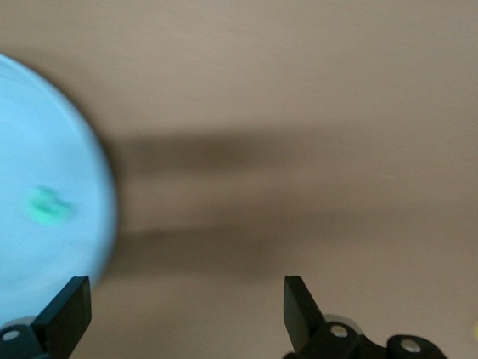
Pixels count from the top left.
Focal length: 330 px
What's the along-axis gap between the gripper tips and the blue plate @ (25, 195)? 0.062m.
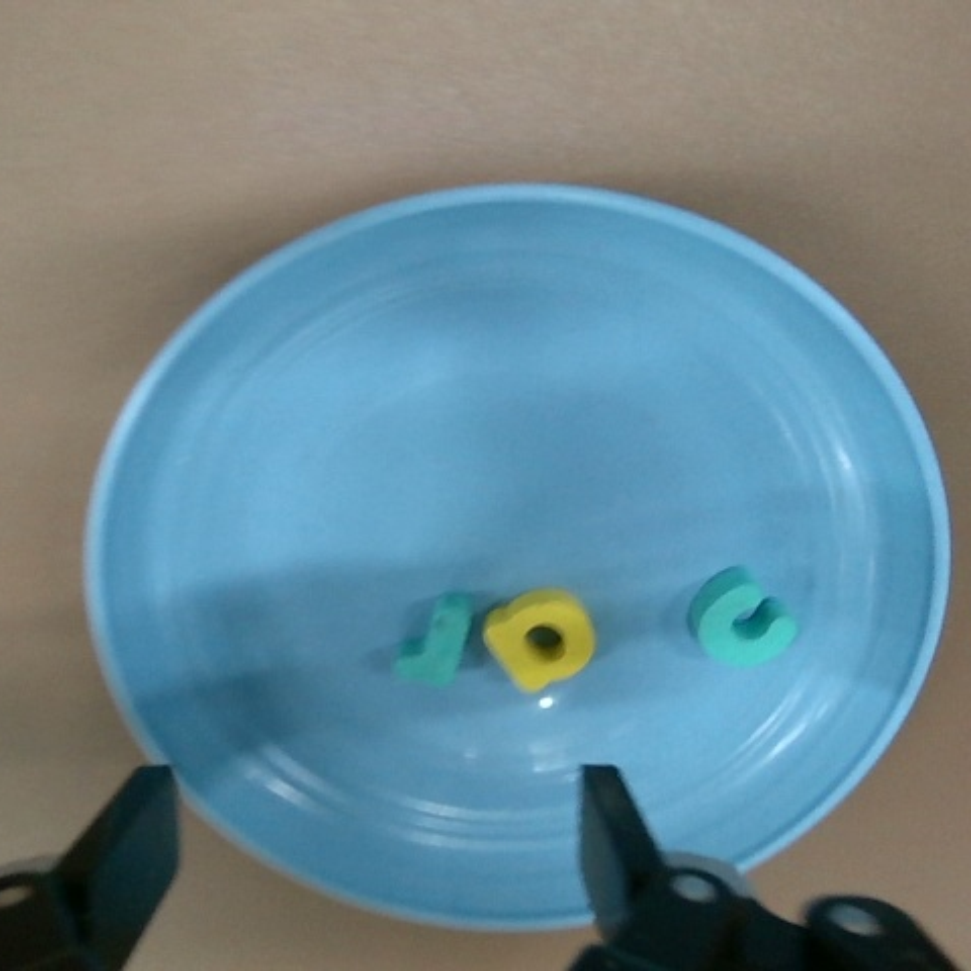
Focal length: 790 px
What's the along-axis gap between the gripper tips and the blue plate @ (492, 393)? 0.025m.
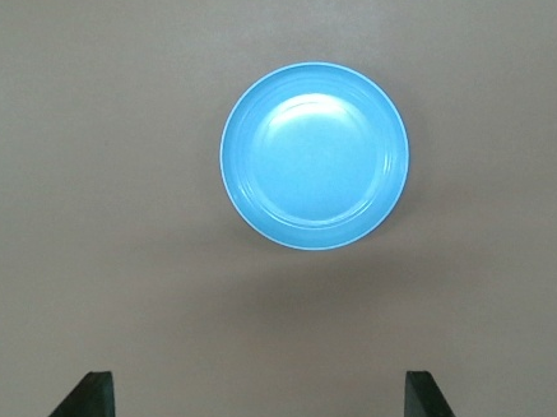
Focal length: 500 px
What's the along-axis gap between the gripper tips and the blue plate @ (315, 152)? 0.380m.
